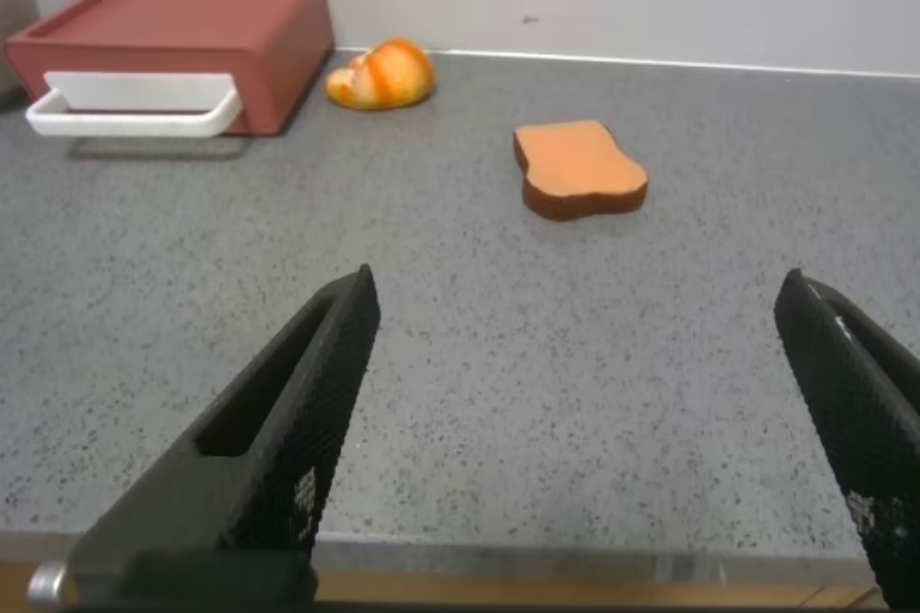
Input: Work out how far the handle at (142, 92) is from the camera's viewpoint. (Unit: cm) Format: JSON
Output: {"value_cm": 45.4}
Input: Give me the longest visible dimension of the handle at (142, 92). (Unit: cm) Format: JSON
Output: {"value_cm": 15.6}
